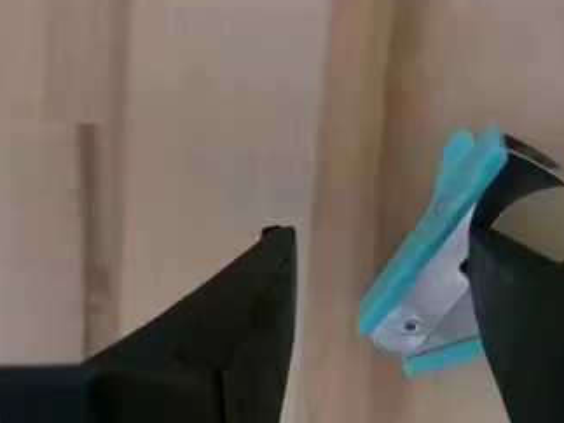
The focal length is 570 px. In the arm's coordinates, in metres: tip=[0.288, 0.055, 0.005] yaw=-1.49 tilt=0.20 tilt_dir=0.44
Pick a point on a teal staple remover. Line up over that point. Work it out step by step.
Teal staple remover: at (433, 287)
Spot straight below the gripper: (387, 226)
Offset right in the image: about 0.010 m
Offset up in the image: about -0.009 m
Image right, in the arm's axes = (cos(yaw), sin(yaw)) = (cos(-1.49), sin(-1.49)) = (0.081, -0.997)
Image up, in the arm's axes = (-sin(yaw), cos(yaw)) = (0.997, 0.081)
Move = offset right * image right + offset up * image up = 0.010 * (0.081, -0.997) + (-0.009) * (0.997, 0.081) = (-0.008, -0.011) m
Goal = tip + move = (0.288, 0.055) + (-0.008, -0.011) = (0.280, 0.044) m
Distance to move = sqrt((-0.008)^2 + (-0.011)^2) = 0.014 m
Lined up before moving (within 0.02 m)? 0.014 < 0.02, so yes
